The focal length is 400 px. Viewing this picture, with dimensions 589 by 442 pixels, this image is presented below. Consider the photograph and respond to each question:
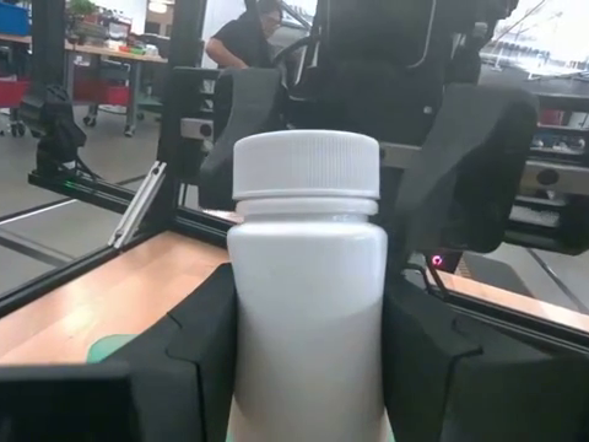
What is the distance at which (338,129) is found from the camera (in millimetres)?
180

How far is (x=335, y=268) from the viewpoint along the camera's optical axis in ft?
0.271

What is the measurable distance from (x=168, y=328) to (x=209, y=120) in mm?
146

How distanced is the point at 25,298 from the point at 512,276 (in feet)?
11.371

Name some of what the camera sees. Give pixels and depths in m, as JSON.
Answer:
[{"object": "bottle", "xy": [306, 246], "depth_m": 0.082}]

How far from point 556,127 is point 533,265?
13.107ft

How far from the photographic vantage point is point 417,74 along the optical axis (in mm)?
173

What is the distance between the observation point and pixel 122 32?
400.7 cm

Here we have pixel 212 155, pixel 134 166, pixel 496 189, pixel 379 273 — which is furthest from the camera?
pixel 134 166

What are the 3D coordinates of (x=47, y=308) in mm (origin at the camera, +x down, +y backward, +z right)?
(90, -392, -254)

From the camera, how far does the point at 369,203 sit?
9.0 cm

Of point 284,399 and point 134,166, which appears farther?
point 134,166

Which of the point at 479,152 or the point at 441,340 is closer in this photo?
the point at 441,340

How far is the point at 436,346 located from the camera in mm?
70

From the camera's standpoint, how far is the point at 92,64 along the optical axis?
13.079ft

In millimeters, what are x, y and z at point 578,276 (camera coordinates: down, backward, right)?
(474, -3561, 2401)

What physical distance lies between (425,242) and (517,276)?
3.583 m

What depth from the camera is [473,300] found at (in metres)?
0.604
